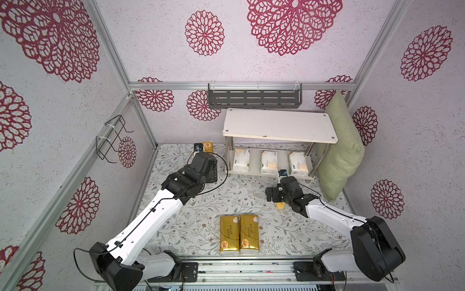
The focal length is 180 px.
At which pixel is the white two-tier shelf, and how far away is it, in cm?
(313, 127), 82.6 cm
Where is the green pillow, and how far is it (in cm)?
(339, 160), 77.6 cm
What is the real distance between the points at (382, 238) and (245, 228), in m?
0.489
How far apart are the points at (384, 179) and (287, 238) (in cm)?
50.8
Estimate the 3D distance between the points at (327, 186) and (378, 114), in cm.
40.6
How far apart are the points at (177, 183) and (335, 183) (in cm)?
76.3
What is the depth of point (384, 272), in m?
0.423
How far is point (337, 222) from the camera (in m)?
0.519
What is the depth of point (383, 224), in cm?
45.2
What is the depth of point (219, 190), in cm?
101.6
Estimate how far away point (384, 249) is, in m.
0.450
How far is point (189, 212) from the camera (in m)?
0.930
